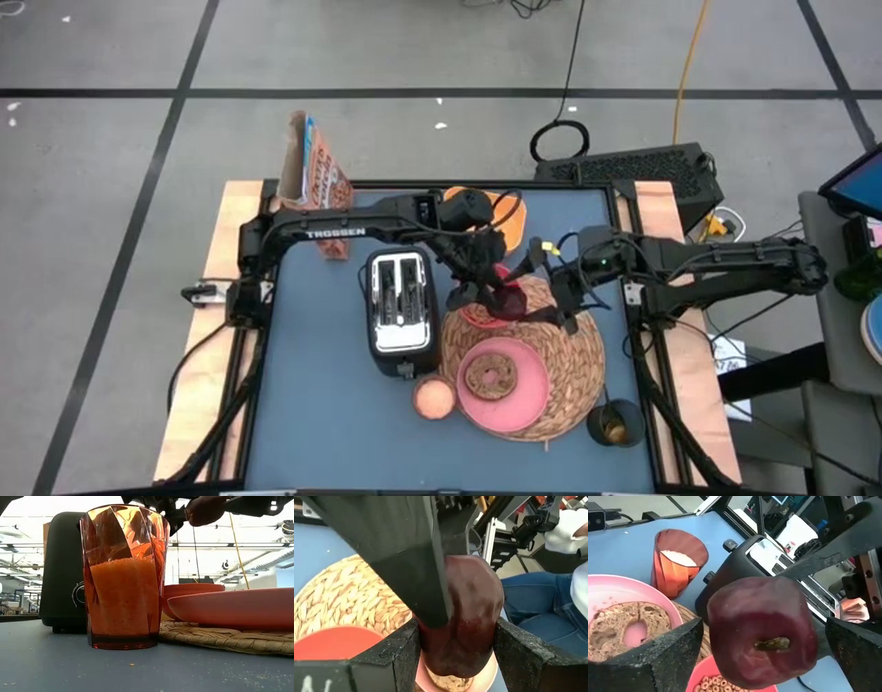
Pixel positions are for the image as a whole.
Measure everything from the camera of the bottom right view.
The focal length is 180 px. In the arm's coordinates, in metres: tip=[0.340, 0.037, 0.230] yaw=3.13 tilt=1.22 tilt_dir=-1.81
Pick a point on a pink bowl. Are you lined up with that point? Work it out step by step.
Pink bowl: at (710, 677)
Where the gripper would land if lowered vertically: (764, 623)
Error right in the picture ≈ 0.047 m, after correcting for the viewing angle (in raw pixels, the point is left of the landing spot)
Error up in the picture ≈ 0.041 m, after correcting for the viewing angle (in raw pixels, the point is below the landing spot)
Picture right, in the arm's axes = (cos(yaw), sin(yaw)) = (cos(3.13), sin(3.13)) = (-1.000, 0.012)
Picture up, in the arm's axes = (-sin(yaw), cos(yaw)) = (-0.012, -1.000)
Move = error right × picture right + error up × picture up = 0.047 × (-1.000, 0.012) + 0.041 × (-0.012, -1.000) = (-0.047, -0.040) m
New position = tip + move = (0.340, 0.037) + (-0.047, -0.040) = (0.293, -0.003) m
Distance to move = √((-0.047)² + (-0.040)²) = 0.062 m
Lined up (within 0.02 m)? 0.062 ≥ 0.02, so no
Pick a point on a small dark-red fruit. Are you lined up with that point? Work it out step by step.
Small dark-red fruit: at (759, 631)
Where the gripper would land if lowered vertically: (764, 623)
Error right in the picture ≈ -0.014 m
Error up in the picture ≈ -0.018 m
Picture right, in the arm's axes = (cos(yaw), sin(yaw)) = (cos(3.13), sin(3.13)) = (-1.000, 0.012)
Picture up, in the arm's axes = (-sin(yaw), cos(yaw)) = (-0.012, -1.000)
Move = error right × picture right + error up × picture up = -0.014 × (-1.000, 0.012) + (-0.018) × (-0.012, -1.000) = (0.014, 0.018) m
New position = tip + move = (0.340, 0.037) + (0.014, 0.018) = (0.354, 0.055) m
Distance to move = √(0.014² + 0.018²) = 0.023 m
Lined up (within 0.02 m)? 0.023 ≥ 0.02, so no
